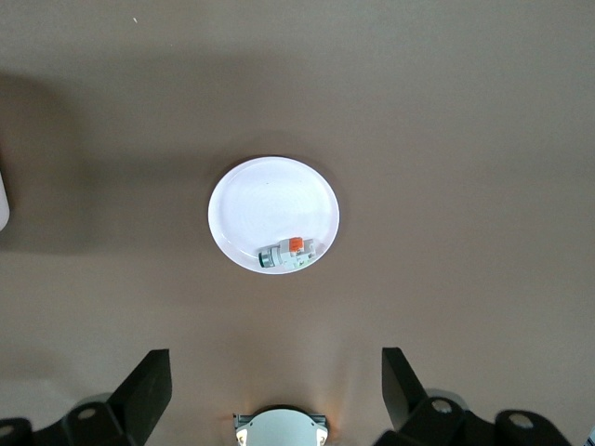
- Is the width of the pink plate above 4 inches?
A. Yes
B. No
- A.
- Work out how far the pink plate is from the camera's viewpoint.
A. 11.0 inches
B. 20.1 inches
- B.
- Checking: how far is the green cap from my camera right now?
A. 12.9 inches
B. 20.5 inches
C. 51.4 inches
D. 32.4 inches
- B.
